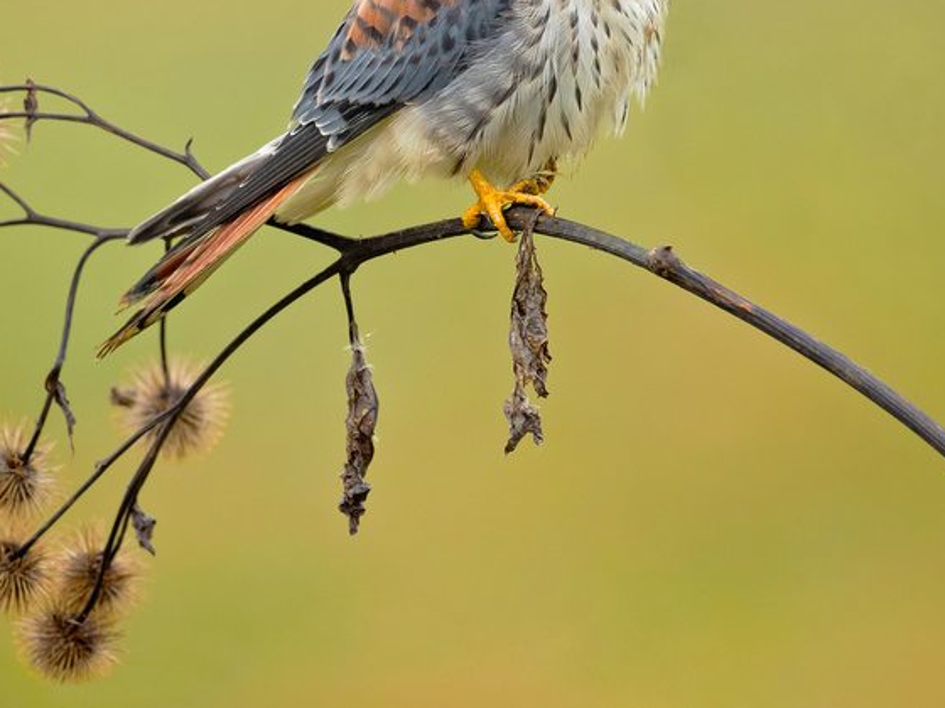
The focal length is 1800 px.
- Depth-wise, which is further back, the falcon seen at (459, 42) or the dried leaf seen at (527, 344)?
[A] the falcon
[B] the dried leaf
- A
